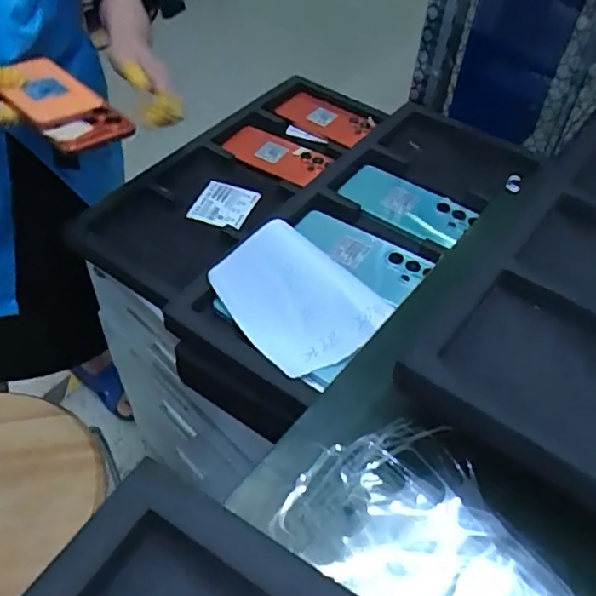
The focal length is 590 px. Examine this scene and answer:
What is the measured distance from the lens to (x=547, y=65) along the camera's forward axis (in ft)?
6.11

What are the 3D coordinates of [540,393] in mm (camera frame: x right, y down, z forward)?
(161, 64, 392)

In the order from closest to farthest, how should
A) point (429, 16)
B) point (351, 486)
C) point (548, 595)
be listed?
point (548, 595) → point (351, 486) → point (429, 16)

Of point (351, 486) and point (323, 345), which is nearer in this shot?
point (351, 486)

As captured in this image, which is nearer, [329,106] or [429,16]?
[429,16]

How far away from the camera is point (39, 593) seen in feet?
0.79

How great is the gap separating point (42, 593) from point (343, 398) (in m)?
0.29

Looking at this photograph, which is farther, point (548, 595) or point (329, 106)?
point (329, 106)

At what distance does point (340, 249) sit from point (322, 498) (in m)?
0.37

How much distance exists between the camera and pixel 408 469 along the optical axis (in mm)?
411

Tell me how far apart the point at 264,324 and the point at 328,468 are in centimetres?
19.7

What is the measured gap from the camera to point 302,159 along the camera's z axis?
3.758 ft

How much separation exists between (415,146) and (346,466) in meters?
0.80

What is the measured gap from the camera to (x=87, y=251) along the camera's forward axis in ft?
2.52

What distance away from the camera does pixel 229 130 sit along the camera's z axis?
3.978ft

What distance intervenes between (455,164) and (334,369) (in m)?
0.61

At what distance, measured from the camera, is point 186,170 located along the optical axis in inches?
40.69

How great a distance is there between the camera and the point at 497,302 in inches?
18.10

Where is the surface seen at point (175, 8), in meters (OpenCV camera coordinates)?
(-0.198, -0.469, 0.955)

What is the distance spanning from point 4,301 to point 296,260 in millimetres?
641

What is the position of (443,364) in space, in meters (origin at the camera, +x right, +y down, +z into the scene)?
(0.096, 0.044, 0.389)

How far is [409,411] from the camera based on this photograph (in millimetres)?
451

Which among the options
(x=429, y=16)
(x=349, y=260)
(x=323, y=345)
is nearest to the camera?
(x=323, y=345)
